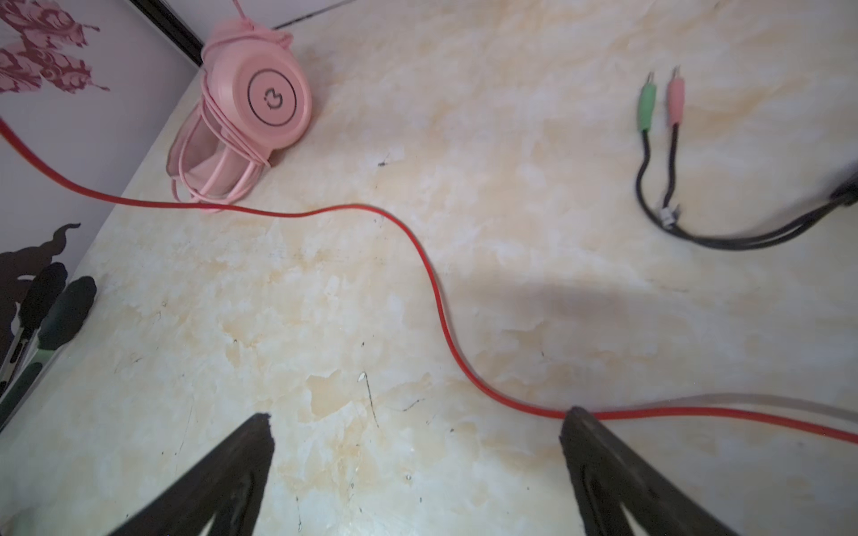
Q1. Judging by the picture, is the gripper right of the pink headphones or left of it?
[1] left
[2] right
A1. 2

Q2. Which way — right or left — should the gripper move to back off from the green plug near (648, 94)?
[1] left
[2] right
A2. 1

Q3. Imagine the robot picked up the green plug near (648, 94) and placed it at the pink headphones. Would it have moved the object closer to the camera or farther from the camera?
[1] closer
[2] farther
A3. 2

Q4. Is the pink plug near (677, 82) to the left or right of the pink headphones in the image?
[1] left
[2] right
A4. 2

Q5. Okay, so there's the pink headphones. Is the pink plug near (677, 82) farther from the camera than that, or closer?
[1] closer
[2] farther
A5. 1

